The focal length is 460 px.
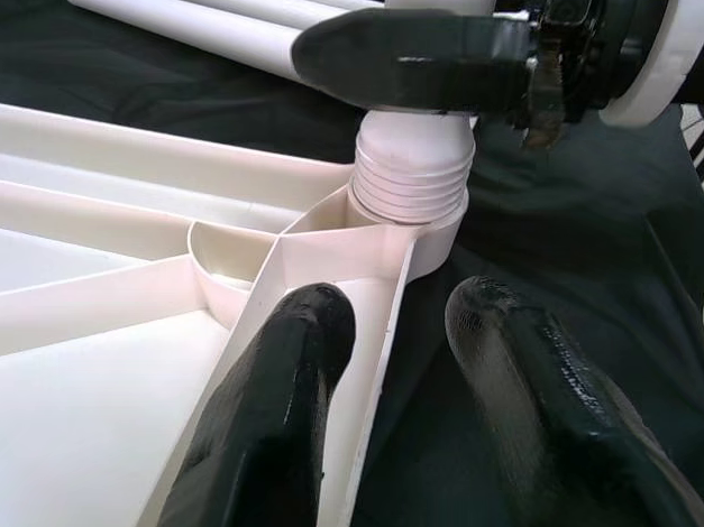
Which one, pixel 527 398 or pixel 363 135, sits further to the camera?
pixel 363 135

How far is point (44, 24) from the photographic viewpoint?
1.123ft

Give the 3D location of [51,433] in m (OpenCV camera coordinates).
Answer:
(-0.095, 0.054, 0.143)

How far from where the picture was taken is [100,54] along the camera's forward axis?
31.2cm

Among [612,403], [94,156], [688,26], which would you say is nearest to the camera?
[612,403]

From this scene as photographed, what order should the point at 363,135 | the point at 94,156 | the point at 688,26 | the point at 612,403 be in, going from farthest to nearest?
the point at 94,156, the point at 363,135, the point at 688,26, the point at 612,403

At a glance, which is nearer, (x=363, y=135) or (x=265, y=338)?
(x=265, y=338)

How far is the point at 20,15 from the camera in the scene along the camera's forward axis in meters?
0.35

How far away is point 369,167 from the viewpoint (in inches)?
6.80

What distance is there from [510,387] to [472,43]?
96mm

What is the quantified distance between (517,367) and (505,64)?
0.09 meters

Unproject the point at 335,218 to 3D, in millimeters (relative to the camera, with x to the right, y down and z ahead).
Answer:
(-7, -20, 200)

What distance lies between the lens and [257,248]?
0.18 metres

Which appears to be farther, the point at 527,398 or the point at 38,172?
the point at 38,172

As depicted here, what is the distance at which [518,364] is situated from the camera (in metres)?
0.07

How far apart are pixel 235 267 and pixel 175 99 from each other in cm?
15.2

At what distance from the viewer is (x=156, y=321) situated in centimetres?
17.4

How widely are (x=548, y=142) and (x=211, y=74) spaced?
0.25 metres

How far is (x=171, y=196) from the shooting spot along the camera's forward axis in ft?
0.75

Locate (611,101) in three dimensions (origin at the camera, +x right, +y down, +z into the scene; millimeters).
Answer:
(81, -51, 140)

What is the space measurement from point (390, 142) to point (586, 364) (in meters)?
0.12

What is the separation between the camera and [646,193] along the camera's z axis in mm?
251

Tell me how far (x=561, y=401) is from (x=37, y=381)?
0.551ft
